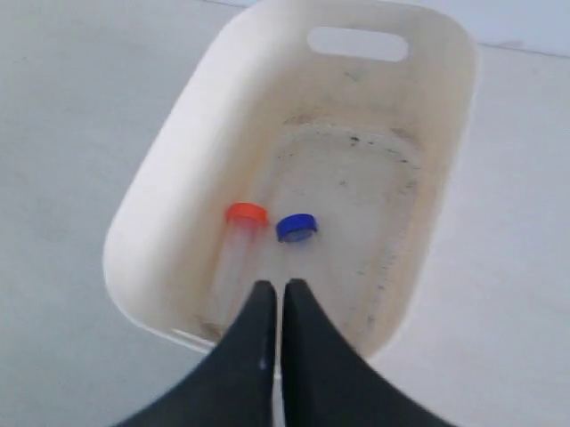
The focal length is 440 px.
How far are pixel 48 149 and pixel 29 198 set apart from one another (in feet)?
0.195

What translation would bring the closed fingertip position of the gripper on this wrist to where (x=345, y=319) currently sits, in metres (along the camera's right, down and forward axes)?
(0.048, 0.064, 0.221)

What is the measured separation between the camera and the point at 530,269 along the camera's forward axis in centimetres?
33.8

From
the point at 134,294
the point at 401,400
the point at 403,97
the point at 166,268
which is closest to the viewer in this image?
the point at 401,400

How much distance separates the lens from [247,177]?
40.2cm

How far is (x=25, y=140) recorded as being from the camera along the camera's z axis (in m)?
0.487

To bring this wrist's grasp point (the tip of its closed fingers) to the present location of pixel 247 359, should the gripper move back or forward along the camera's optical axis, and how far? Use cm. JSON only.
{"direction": "back", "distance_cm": 4.2}

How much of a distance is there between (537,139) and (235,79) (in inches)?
10.42

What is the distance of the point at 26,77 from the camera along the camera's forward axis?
533 millimetres

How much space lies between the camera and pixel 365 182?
39.0cm

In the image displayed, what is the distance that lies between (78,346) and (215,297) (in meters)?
0.123

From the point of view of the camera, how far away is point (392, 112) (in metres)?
0.383

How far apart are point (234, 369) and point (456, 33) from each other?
26.4 cm

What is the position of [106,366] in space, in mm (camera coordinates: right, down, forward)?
(-144, 139, 360)

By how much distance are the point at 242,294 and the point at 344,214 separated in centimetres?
11.0

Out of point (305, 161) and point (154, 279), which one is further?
point (305, 161)

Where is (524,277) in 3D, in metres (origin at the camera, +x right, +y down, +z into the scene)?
(0.182, 0.062, 0.336)

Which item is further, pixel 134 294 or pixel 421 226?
pixel 421 226

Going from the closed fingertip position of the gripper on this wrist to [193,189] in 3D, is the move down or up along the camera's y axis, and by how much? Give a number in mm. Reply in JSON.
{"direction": "up", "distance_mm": 37}

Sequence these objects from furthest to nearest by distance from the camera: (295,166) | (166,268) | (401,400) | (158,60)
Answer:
1. (158,60)
2. (295,166)
3. (166,268)
4. (401,400)

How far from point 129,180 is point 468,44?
32.4 centimetres

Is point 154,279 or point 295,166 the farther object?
point 295,166

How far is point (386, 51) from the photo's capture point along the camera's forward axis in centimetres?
32.7

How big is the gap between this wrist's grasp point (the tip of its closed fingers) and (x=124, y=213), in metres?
0.178

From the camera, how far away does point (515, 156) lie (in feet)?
1.252

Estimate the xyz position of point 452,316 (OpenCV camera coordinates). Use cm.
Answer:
(12.7, 9.0, 33.2)

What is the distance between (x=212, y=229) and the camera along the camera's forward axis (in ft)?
1.208
